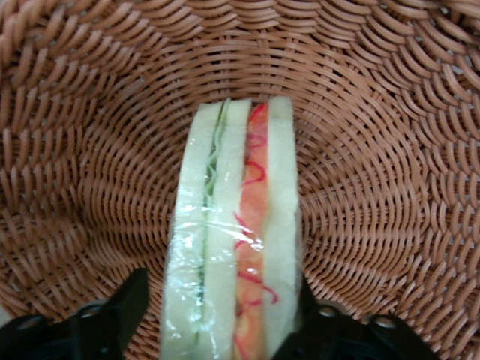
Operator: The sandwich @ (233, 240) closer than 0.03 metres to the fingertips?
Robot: no
